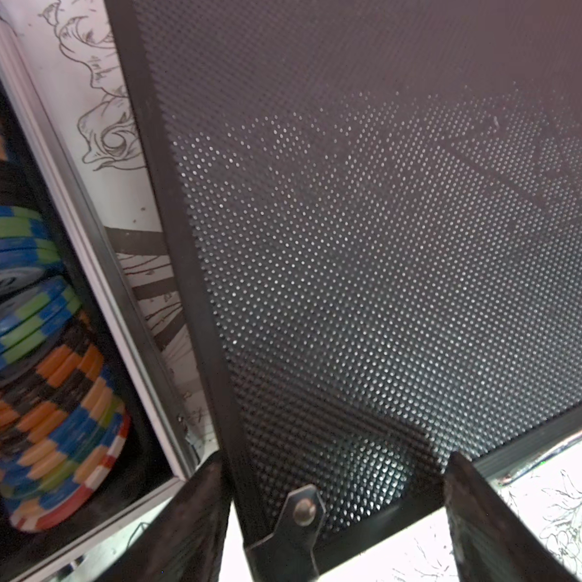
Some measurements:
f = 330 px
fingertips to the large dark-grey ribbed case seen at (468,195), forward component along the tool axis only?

5.0 cm forward.

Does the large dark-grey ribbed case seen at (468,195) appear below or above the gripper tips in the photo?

Above.

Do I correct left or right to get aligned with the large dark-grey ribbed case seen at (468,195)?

Right.

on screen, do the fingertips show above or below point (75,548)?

Above.

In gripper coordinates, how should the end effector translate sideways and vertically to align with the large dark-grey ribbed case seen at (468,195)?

4.4 cm right, 6.3 cm up.

